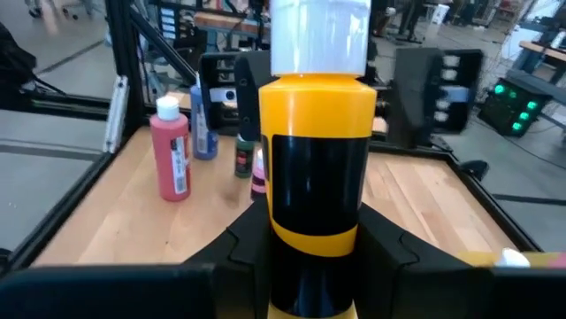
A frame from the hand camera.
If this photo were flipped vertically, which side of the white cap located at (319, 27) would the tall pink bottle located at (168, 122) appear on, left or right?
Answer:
Left.
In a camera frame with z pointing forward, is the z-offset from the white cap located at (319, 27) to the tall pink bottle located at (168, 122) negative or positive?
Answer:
Positive.
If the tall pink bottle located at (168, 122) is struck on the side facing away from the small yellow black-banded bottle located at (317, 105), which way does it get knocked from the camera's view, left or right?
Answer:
Right.
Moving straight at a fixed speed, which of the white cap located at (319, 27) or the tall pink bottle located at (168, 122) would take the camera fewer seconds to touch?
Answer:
The white cap.
